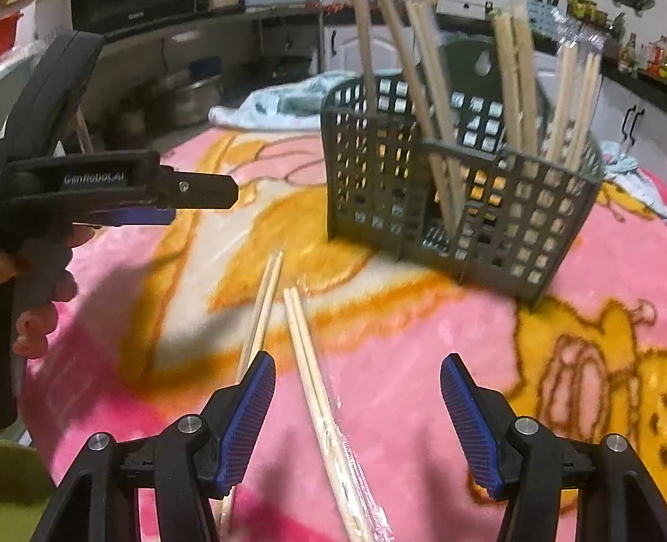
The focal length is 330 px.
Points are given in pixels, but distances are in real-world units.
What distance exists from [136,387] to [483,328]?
0.754 feet

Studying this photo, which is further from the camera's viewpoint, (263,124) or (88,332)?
(263,124)

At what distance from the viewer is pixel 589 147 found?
0.157 m

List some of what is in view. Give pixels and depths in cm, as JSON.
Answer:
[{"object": "crumpled light blue cloth", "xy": [280, 102], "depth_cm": 47.7}, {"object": "pink cartoon blanket", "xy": [577, 355], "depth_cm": 17.4}, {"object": "dark green perforated utensil basket", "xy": [447, 193], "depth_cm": 19.8}]

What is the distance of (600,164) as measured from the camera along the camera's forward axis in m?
0.131

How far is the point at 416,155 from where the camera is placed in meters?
0.186

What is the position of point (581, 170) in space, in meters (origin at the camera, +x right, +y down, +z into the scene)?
(0.165, -0.069, 0.169)

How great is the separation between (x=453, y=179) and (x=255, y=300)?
153 millimetres

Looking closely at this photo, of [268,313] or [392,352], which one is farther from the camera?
[268,313]

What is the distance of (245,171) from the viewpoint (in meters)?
0.366

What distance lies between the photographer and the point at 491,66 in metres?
0.181

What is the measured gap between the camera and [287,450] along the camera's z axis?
5.92 inches

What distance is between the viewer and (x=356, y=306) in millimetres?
217

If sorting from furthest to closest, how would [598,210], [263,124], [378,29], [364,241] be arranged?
[378,29]
[263,124]
[598,210]
[364,241]

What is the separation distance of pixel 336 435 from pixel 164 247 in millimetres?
224

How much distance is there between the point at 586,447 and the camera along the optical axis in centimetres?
6.0

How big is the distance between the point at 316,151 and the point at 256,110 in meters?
0.186

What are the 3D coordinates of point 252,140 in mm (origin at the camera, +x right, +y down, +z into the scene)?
(-117, -184, 435)
